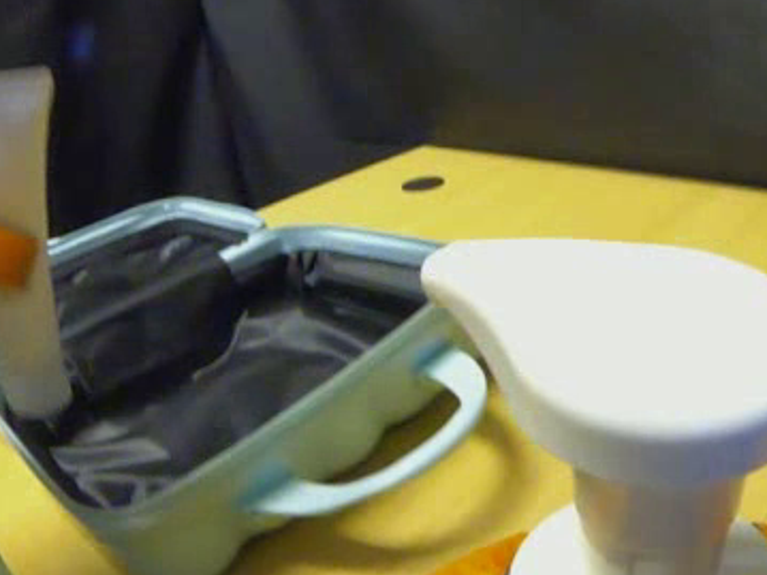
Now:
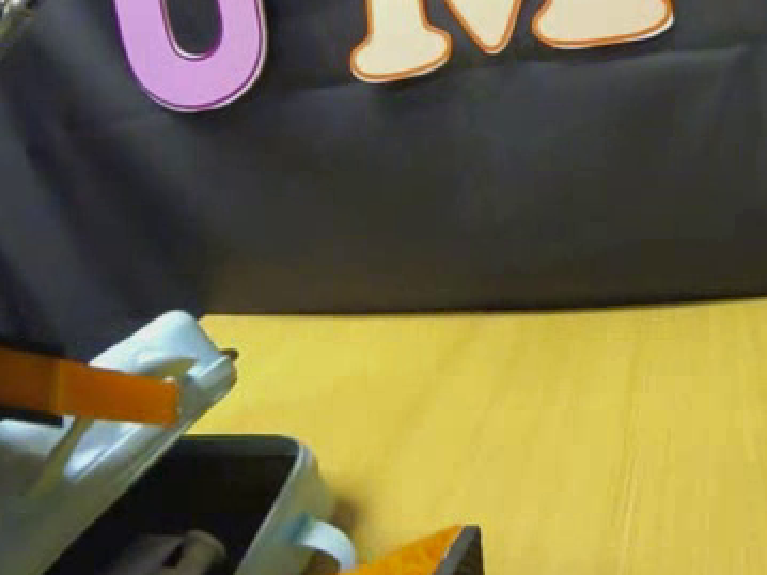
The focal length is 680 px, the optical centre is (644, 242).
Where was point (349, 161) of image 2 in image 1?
[606, 1]
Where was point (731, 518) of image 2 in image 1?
out of view
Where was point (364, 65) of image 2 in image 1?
out of view
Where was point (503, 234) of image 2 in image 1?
[762, 102]
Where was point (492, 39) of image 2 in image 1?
out of view
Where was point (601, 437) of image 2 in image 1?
out of view
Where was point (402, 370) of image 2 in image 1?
[616, 226]
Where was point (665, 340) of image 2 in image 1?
out of view
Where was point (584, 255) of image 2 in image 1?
out of view
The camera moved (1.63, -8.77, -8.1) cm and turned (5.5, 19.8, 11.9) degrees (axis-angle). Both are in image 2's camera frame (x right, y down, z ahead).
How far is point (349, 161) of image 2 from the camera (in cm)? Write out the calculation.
In image 1: (606, 1)
Lens distortion: too large to triangulate
Depth by eye ≈ 76.3 cm
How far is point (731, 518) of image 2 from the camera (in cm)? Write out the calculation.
In image 1: out of view, so can't triangulate
Depth by eye ≈ 47.3 cm
